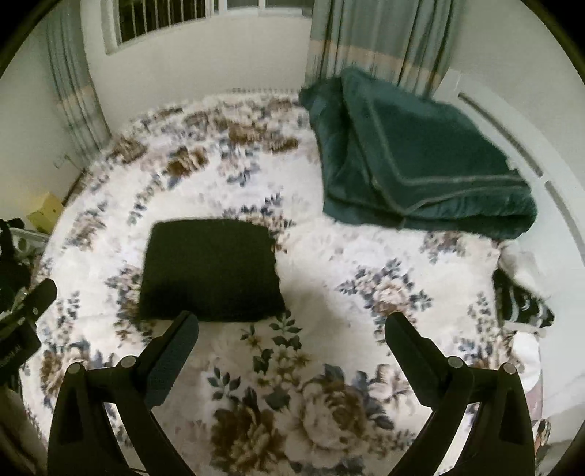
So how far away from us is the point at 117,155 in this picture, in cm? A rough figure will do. about 58 centimeters
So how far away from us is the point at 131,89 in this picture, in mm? about 882 millimeters
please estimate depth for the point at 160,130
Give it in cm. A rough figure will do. about 66 centimeters
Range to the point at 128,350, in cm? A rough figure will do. about 31 centimeters
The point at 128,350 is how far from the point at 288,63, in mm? about 1417 millimeters
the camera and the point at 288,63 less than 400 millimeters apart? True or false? false
